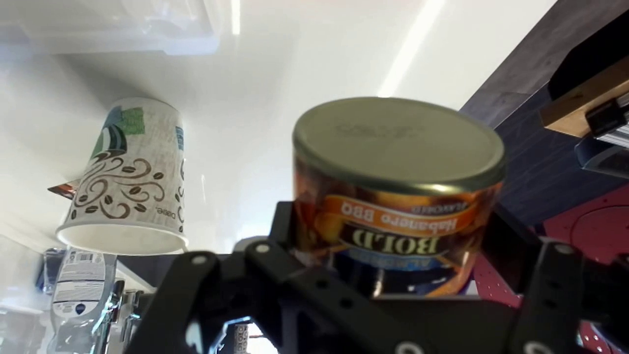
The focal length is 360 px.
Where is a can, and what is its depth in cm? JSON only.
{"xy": [400, 161], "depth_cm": 11.1}
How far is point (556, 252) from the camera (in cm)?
11.3
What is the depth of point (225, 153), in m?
0.38
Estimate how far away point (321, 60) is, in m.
0.27
